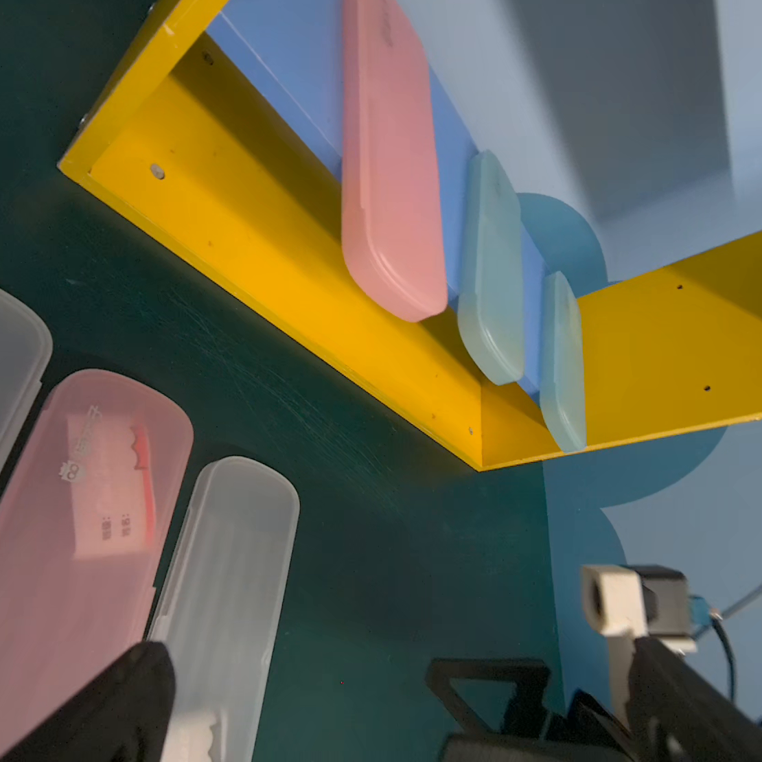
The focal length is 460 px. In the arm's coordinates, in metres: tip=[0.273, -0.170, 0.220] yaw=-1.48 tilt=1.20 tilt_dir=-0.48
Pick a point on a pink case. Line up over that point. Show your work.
Pink case: pixel (55, 600)
Where the gripper would land: (33, 632)
Gap right in the image ≈ 0.005 m
Gap up in the image ≈ 0.013 m
Image right, in the arm's axes = (cos(yaw), sin(yaw)) = (cos(-1.48), sin(-1.48)) = (0.091, -0.996)
Image up, in the arm's axes = (-sin(yaw), cos(yaw)) = (0.996, 0.091)
Move = gap right * image right + gap up * image up = 0.005 * (0.091, -0.996) + 0.013 * (0.996, 0.091) = (0.013, -0.004) m
Target = tip + move = (0.273, -0.170) + (0.013, -0.004) = (0.286, -0.174) m
Distance to move = sqrt(0.013^2 + (-0.004)^2) = 0.014 m
Lined up already (within 0.02 m)? 0.014 < 0.02, so yes
